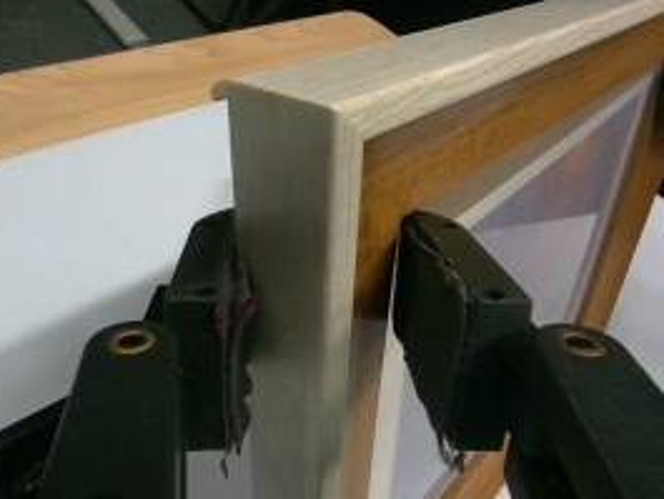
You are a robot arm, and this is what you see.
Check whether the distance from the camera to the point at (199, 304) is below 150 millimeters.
Yes.
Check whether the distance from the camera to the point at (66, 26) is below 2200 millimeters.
Yes.
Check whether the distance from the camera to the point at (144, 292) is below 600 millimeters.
Yes.
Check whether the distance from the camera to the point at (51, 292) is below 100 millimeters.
No.
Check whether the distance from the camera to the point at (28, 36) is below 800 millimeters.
No.
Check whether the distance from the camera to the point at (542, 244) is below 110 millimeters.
No.
